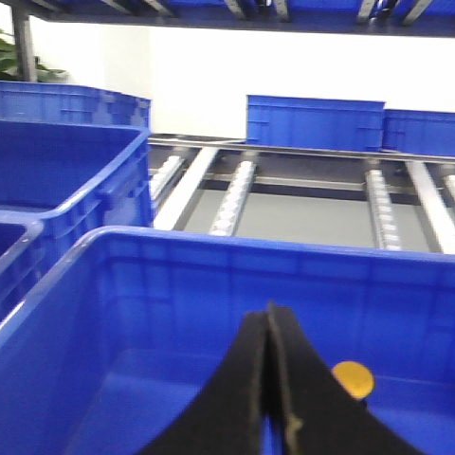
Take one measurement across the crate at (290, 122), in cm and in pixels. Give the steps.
True size ~ 39.1 cm
Edges: (248, 119), (381, 127)
Size in the image = sqrt((381 - 248)**2 + (127 - 119)**2) = 133 px
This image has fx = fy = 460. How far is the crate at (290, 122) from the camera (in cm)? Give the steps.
Distance = focal length * true size / size in the image = 460 * 39.1 / 133 = 135.2 cm
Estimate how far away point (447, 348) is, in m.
0.477
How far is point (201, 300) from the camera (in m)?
0.487
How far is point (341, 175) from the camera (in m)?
1.063
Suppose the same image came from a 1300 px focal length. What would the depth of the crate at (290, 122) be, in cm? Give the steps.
Distance = focal length * true size / size in the image = 1300 * 39.1 / 133 = 382.2 cm
